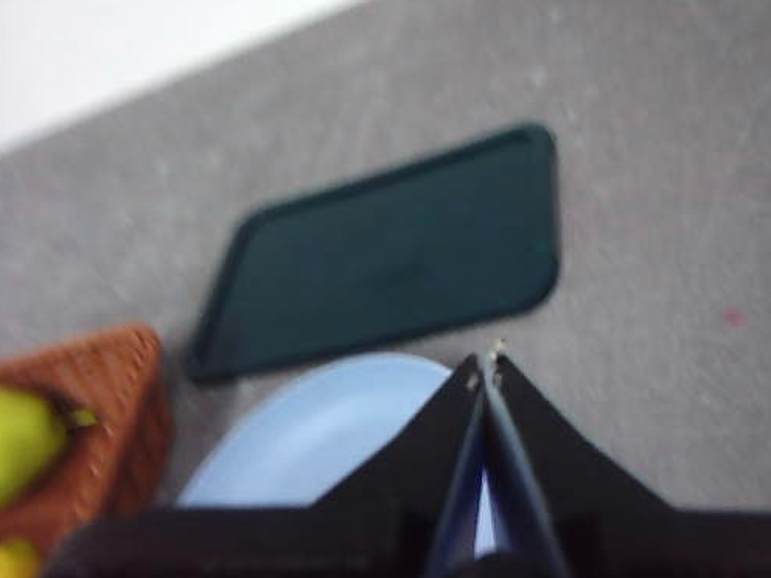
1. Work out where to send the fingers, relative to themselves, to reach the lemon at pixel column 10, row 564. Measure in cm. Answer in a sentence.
It's 25.0cm to the left, 22.0cm down and 17.5cm forward.
